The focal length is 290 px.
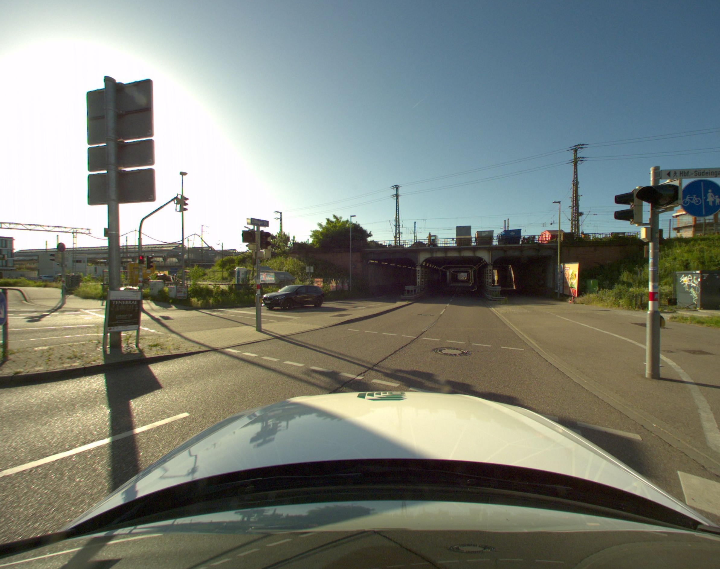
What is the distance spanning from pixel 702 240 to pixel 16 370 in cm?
3962

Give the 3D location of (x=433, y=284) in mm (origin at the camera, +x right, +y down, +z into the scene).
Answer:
(12801, -79, 49896)

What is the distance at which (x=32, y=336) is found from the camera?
880cm

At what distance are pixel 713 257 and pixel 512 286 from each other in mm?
33152

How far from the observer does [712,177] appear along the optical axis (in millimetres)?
4246

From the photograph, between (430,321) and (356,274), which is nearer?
(430,321)

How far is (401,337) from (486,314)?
8.40 metres

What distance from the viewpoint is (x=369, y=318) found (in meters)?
13.3

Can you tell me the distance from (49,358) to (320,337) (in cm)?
535

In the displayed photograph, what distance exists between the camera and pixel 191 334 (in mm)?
8854

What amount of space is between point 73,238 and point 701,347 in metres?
39.9

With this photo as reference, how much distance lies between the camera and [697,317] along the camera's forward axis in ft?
34.2

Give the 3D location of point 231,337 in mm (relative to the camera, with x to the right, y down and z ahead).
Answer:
(-3553, 1469, 8420)

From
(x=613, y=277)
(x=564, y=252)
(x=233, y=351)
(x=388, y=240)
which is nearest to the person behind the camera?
(x=233, y=351)

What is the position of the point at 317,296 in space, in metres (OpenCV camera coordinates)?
(-2.79, 0.82, 20.07)

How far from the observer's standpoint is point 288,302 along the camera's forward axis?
1821cm

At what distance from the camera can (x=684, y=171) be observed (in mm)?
4331

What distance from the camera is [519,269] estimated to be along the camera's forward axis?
47145 millimetres

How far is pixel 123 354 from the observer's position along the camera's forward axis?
6.27 m

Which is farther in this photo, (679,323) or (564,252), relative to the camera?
(564,252)

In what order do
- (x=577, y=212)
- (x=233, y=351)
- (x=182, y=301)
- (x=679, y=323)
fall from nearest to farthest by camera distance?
(x=233, y=351) < (x=679, y=323) < (x=182, y=301) < (x=577, y=212)

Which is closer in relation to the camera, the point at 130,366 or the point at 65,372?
the point at 65,372

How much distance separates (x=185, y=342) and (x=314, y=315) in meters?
7.15
